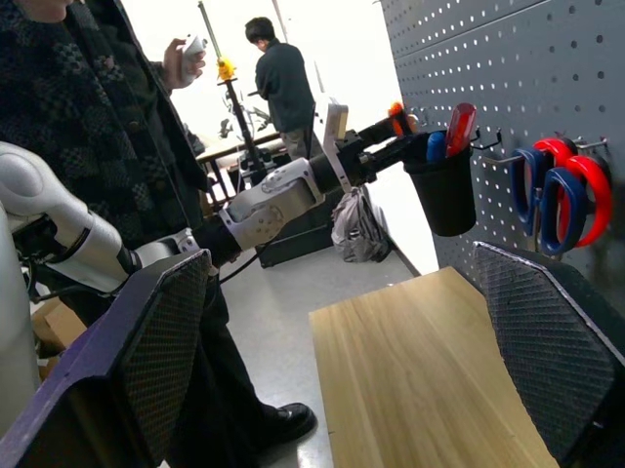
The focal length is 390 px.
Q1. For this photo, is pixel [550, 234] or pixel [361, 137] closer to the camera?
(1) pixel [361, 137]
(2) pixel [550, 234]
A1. 2

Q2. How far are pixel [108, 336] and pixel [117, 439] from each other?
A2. 0.7 in.

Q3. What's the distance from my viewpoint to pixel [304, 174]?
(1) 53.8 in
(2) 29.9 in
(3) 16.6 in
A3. 3

